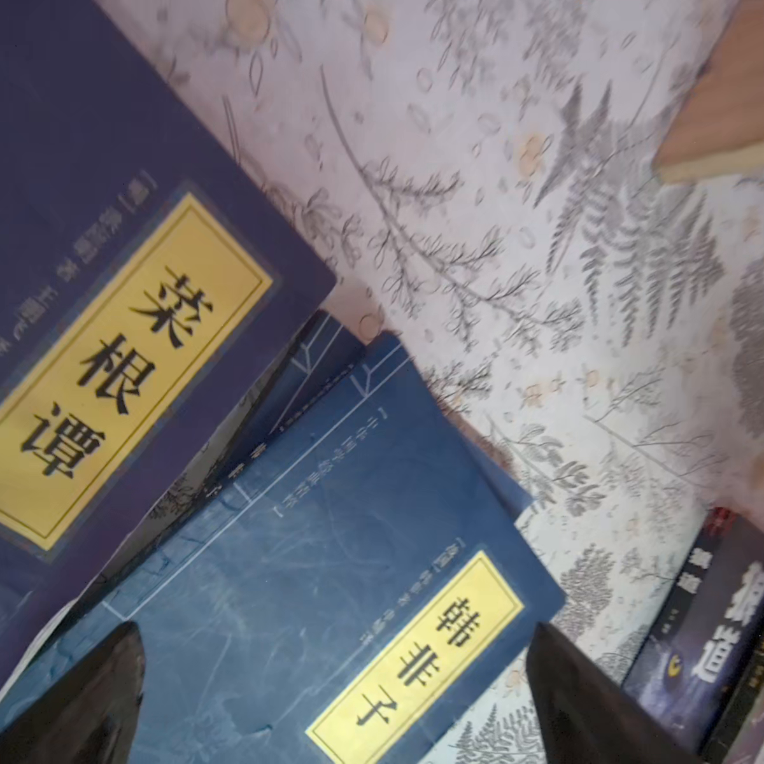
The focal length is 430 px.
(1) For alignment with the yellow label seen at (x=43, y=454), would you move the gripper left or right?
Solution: left
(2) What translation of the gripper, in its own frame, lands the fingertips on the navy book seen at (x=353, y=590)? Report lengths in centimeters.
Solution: 0.5 centimeters right, then 3.9 centimeters down, then 4.5 centimeters forward
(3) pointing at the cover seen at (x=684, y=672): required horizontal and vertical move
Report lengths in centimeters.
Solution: 24.6 centimeters right, then 21.3 centimeters down
